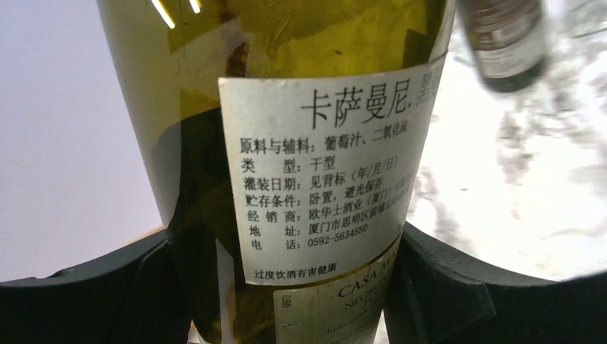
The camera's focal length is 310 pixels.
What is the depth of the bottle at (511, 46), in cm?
31.8
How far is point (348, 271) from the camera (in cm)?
7.7
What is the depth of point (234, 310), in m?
0.079
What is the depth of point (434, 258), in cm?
8.6
